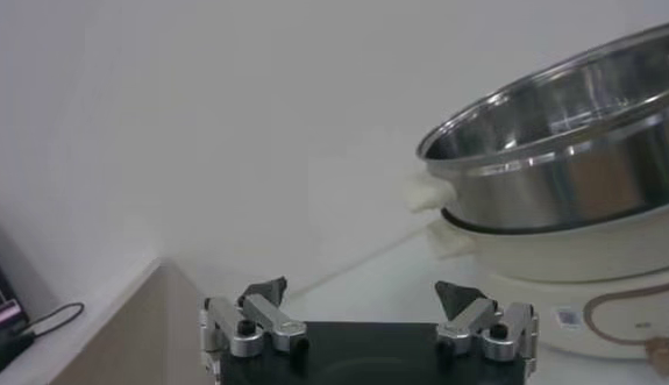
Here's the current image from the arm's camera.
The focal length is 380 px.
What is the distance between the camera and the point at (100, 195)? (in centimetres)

Its depth is about 70.0 centimetres.

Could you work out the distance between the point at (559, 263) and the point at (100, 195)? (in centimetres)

It comes to 72.4 centimetres.

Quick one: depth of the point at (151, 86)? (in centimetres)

Around 66.1 centimetres.

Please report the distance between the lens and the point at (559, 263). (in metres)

0.313 metres from the camera.

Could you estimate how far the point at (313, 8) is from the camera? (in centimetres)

It's about 64.6 centimetres away.

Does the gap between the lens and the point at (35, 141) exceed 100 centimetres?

no

